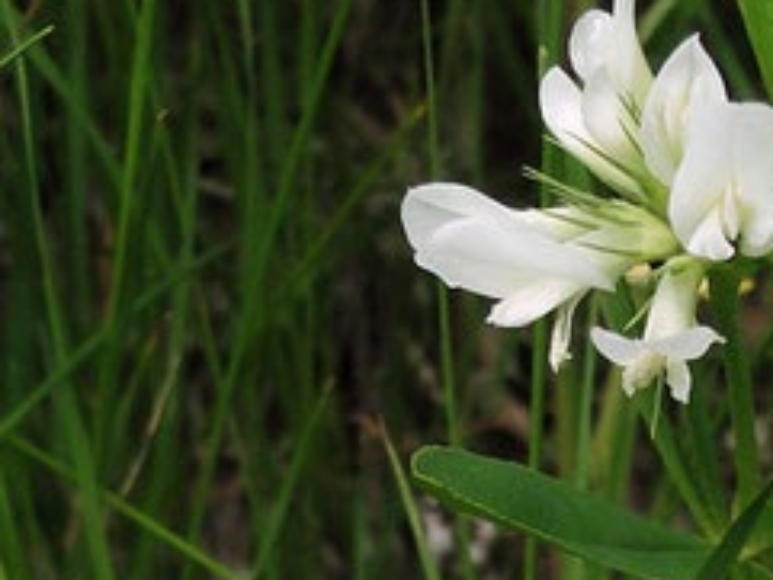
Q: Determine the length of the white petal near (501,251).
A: 1.9cm.
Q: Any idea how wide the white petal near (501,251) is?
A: 0.9cm.
